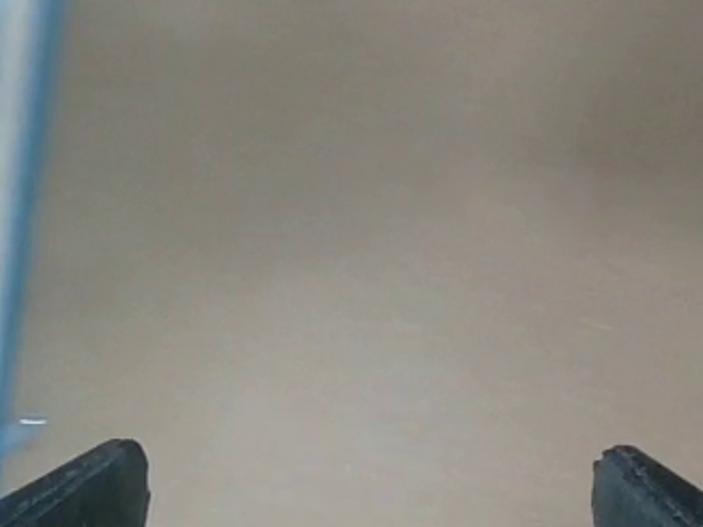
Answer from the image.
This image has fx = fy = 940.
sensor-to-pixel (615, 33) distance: 23 centimeters
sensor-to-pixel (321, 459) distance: 28 centimeters
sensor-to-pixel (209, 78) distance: 28 centimeters
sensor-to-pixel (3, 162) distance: 32 centimeters
